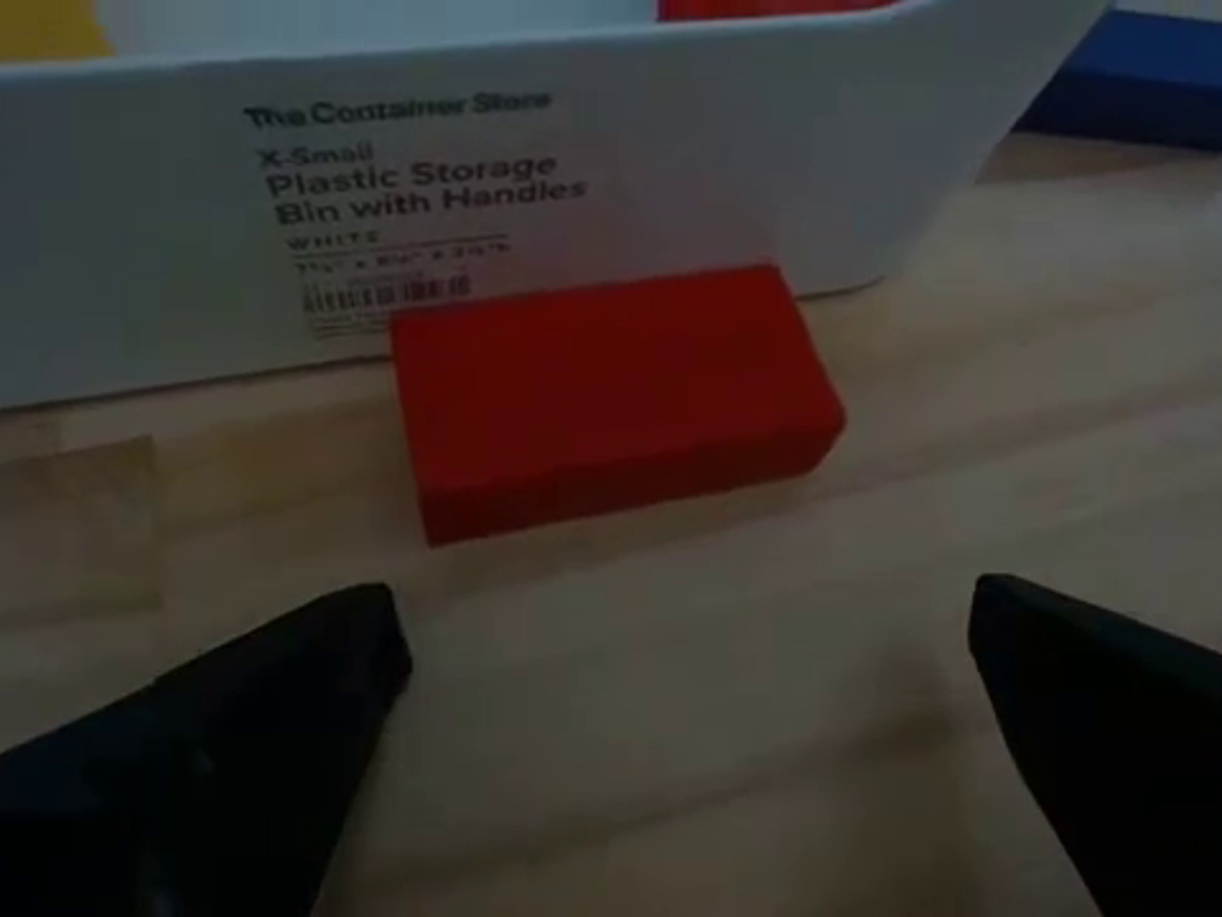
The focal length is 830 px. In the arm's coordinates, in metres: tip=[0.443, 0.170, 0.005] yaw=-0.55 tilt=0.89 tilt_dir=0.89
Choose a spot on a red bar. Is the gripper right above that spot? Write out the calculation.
Red bar: at (609, 396)
Spot straight below the gripper: (681, 623)
Error right in the picture ≈ -0.012 m
Error up in the picture ≈ 0.025 m
Picture right, in the arm's axes = (cos(yaw), sin(yaw)) = (cos(-0.55), sin(-0.55)) = (0.853, -0.523)
Picture up, in the arm's axes = (-sin(yaw), cos(yaw)) = (0.523, 0.853)
Move = error right · picture right + error up · picture up = -0.012 · (0.853, -0.523) + 0.025 · (0.523, 0.853) = (0.003, 0.028) m
Goal = tip + move = (0.443, 0.170) + (0.003, 0.028) = (0.446, 0.198) m
Distance to move = √(0.003² + 0.028²) = 0.028 m
Lined up (within 0.02 m)? 0.028 ≥ 0.02, so no
